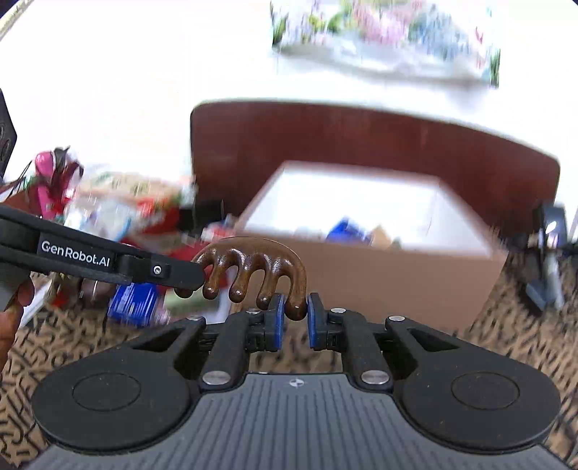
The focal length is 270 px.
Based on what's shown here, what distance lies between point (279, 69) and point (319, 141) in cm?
14.7

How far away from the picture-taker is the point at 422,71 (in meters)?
0.34

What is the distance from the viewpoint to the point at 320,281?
0.862ft

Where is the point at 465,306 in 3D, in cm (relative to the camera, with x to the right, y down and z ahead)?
(19.1, 7.6, 25.3)

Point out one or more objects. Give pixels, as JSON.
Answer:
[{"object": "brown wooden comb", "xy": [253, 268]}, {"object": "patterned cloth", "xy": [524, 347]}]

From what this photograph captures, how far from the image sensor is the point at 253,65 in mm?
393

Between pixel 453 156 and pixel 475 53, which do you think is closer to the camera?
pixel 475 53

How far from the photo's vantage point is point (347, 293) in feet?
0.87

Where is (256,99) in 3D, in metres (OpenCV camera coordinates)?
(-0.068, -0.239, 0.416)

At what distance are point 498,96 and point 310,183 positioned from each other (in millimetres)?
413

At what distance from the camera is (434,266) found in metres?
0.23

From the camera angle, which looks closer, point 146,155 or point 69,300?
point 69,300

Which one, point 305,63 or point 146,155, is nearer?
point 305,63

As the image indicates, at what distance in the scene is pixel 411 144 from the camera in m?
0.40

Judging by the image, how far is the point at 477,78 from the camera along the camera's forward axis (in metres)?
0.31

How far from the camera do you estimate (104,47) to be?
0.40 meters

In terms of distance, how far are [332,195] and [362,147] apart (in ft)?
0.31

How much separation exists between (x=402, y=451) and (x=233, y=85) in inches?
19.83
